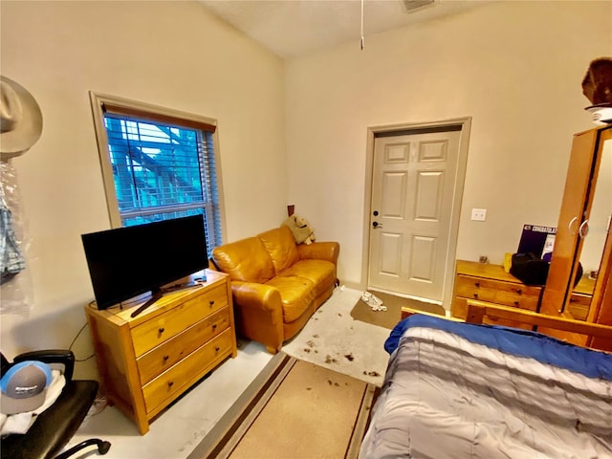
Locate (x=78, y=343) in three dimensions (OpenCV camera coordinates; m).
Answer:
(-1.49, 0.75, 1.68)

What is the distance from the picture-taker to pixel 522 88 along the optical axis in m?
2.26

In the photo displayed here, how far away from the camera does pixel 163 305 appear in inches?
61.9

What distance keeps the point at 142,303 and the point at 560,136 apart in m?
3.50

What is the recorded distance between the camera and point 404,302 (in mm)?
3088

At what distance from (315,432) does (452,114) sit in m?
2.93

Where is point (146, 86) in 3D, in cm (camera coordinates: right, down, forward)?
(-118, -106, 189)

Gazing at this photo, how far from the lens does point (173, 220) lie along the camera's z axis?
1787 millimetres

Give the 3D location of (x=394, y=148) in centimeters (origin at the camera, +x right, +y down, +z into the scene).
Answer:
(102, -94, 296)

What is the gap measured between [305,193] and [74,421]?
2.88 meters

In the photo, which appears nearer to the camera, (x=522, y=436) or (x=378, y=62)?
(x=522, y=436)

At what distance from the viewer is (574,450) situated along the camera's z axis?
83cm

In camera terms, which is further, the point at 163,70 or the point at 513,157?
the point at 513,157

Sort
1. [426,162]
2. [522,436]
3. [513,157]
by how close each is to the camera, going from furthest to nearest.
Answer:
[426,162] > [513,157] > [522,436]

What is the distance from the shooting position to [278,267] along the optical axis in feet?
9.63

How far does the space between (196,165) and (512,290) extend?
307 centimetres

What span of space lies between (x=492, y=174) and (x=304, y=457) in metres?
2.77

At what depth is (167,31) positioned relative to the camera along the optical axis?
6.46ft

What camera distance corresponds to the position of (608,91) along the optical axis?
1415 millimetres

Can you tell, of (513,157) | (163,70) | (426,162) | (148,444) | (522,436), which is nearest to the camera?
(522,436)

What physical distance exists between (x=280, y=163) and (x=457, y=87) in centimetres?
209

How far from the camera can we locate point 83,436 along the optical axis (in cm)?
154

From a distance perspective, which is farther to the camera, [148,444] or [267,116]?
[267,116]
